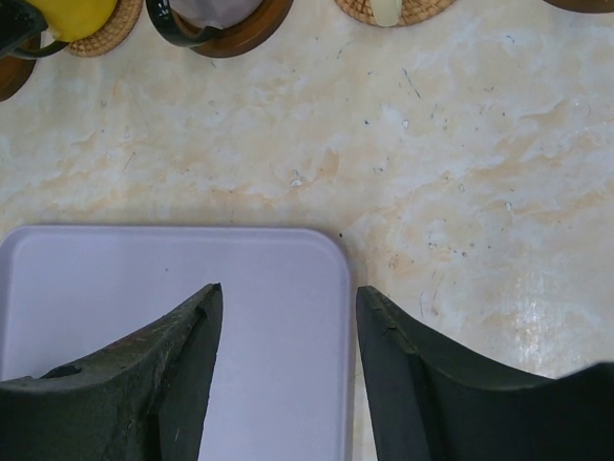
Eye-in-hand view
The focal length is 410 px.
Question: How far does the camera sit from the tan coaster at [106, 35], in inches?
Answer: 13.6 inches

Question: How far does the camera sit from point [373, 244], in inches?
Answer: 10.7 inches

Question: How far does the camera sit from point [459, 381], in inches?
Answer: 2.6 inches

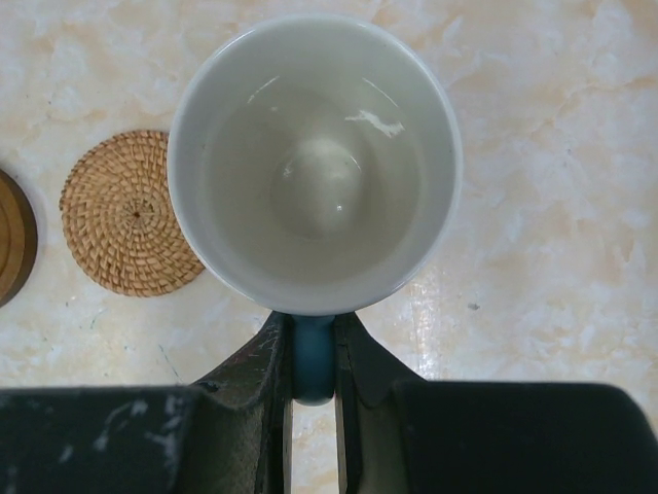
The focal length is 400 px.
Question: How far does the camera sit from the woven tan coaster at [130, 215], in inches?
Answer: 10.1 inches

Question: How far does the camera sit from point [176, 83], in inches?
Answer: 10.2 inches

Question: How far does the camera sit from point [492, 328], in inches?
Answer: 10.1 inches

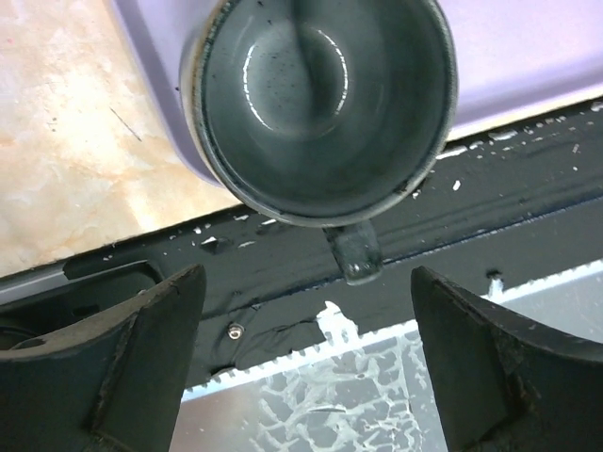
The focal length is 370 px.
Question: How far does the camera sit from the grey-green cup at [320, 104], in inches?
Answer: 7.0 inches

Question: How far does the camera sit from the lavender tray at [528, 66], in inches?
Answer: 7.8 inches

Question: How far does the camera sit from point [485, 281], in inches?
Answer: 10.2 inches

